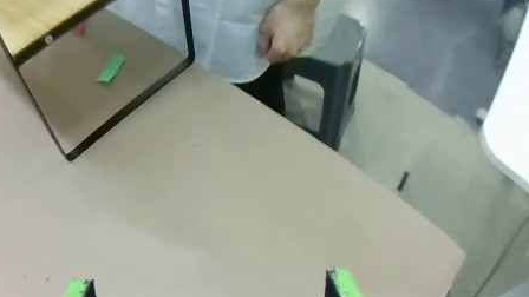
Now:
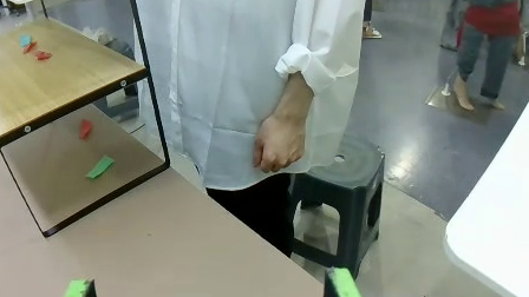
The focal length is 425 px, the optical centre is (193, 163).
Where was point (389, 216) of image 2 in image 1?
[362, 88]
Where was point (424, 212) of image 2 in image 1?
[397, 85]
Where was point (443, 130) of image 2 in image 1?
[409, 3]
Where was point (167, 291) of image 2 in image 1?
[233, 210]
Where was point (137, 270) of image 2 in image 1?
[193, 188]
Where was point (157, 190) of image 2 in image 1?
[189, 90]
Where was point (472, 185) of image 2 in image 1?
[442, 60]
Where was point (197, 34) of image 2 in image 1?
out of view
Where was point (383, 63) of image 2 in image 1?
out of view
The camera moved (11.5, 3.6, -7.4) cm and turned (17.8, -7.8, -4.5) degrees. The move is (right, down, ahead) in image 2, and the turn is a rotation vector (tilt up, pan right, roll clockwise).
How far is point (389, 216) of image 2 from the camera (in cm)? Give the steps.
In image 1: (362, 88)
Lens distortion: too large to triangulate
Estimated depth ≈ 154.3 cm
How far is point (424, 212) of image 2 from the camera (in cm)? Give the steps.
In image 1: (397, 85)
Lens distortion: too large to triangulate
Estimated depth ≈ 152.2 cm
